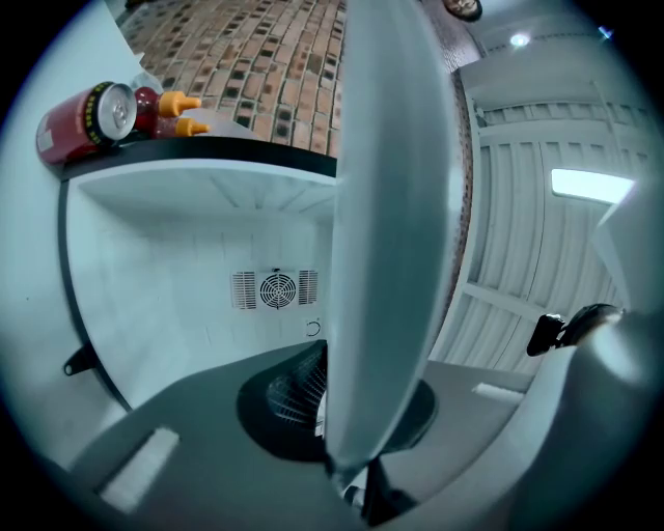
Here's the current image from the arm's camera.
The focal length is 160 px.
viewer distance to the point at (229,320)	12.0 inches
the point at (243,219) distance to camera	10.8 inches
closest to lens, the point at (451,302) or the point at (190,280)	the point at (190,280)
camera-to-point at (218,302) distance	11.3 inches
range to the point at (212,172)	4.2 inches
estimated 3D distance, the point at (451,302) to the point at (229,320)	62.3 inches
camera-to-point at (236,277) distance	11.6 inches
the point at (236,277) distance from the point at (190,280)	3.8 inches
